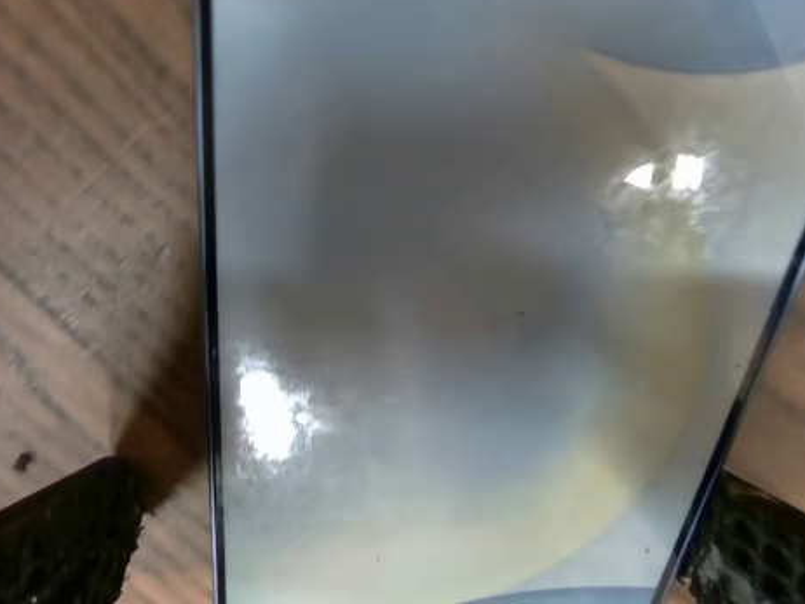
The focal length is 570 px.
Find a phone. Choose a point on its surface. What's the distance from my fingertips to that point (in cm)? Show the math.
Where the fingertips would meet: pixel (408, 491), depth ≈ 9.5 cm
Phone: pixel (523, 161), depth ≈ 7.4 cm
Ahead = object depth − fingertip depth = 7.4 − 9.5 = -2.1 cm
Right of the fingertips ≈ 1.5 cm
Down from the fingertips ≈ -5.1 cm
Distance = √(ahead² + right² + down²) = √((-2.1)² + 1.5² + (-5.1)²) = 5.7 cm
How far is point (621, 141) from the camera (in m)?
0.072
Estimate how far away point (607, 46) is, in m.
0.068
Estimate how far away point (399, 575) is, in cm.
10.4
